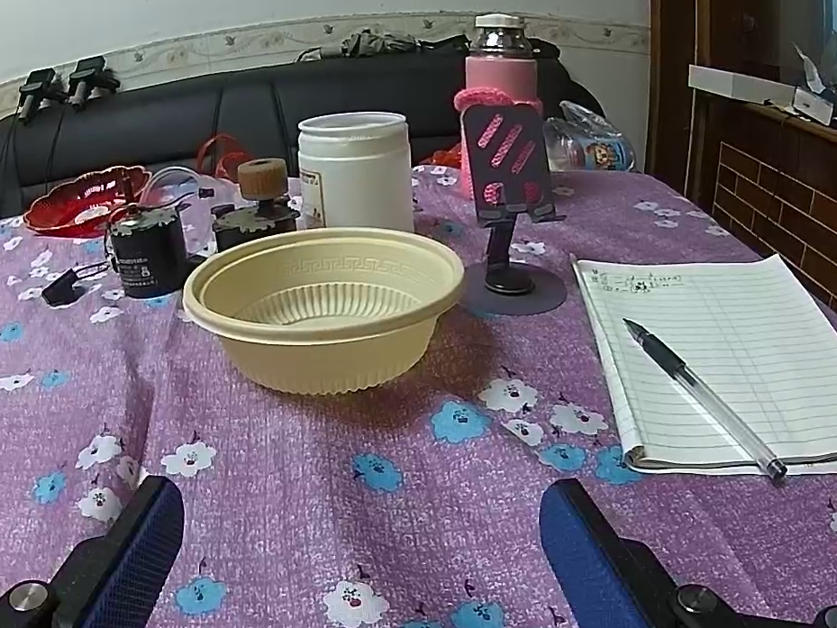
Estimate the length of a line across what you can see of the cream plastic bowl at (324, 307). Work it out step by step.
Real span ≈ 12.0 cm
Edges: (188, 315), (451, 308)
Span in pixels = √((451 - 188)² + (315 - 308)²) = 263 px
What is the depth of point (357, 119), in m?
0.423
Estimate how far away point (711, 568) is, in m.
0.165
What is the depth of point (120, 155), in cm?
134.8
